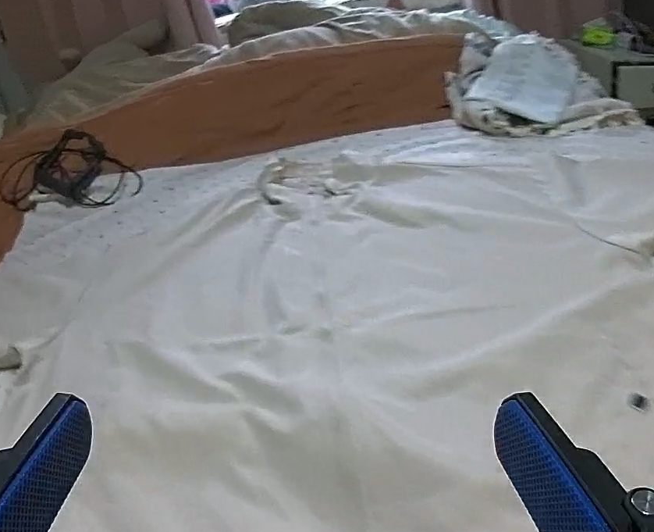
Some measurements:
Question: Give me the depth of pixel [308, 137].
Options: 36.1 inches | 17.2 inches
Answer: 36.1 inches

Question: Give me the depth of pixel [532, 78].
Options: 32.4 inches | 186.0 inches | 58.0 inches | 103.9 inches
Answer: 32.4 inches

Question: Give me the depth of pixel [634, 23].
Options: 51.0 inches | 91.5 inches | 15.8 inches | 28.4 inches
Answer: 51.0 inches

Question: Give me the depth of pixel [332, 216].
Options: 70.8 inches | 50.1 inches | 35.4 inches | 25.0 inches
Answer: 25.0 inches

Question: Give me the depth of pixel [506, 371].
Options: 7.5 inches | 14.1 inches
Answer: 14.1 inches

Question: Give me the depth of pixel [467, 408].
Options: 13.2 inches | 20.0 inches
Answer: 13.2 inches

